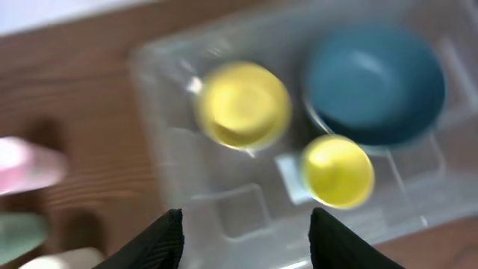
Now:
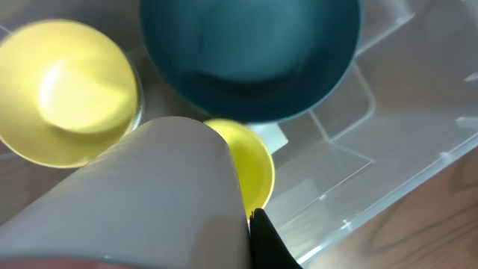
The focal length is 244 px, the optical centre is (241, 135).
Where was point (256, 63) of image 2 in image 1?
[358, 114]
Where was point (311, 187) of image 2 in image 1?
[382, 218]
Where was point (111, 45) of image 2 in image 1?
[275, 84]
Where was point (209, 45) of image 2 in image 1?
[329, 96]
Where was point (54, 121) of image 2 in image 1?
[220, 121]
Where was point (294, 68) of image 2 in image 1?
[387, 122]
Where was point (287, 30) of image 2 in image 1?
[385, 97]
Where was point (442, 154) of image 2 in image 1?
out of view
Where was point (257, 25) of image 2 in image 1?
[363, 90]
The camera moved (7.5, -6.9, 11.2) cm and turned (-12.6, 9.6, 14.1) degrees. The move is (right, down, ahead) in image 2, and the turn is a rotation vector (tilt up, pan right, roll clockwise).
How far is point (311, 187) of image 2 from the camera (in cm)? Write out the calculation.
Match in image 1: (382, 218)
Lens distortion: small
With the camera's turn undone = (382, 218) rotated by (12.6, -9.6, -14.1) degrees = (336, 130)
Parallax in y = 130 - 187 = -57 px
Pixels from centre = 130 - 135 = -5 px
Depth = (focal length × move down - pixels from centre × move ahead) / parallax = (244 × (-6.9) - (-5) × 11.2) / (-57) = (-1683.6 - (-56)) / (-57) = -1627.6 / (-57) = 28.6 cm
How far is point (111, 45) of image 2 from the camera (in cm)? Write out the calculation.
Match in image 1: (275, 84)
Lens distortion: small
With the camera's turn undone = (275, 84) rotated by (12.6, -9.6, -14.1) degrees = (214, 23)
Parallax in x = 214 - 111 = 103 px
Pixels from centre = 214 - 241 = -27 px
Depth = (focal length × move right - pixels from centre × move ahead) / parallax = (244 × 7.5 - (-27) × 11.2) / 103 = (1830 - (-302.4)) / 103 = 2132.4 / 103 = 20.7 cm
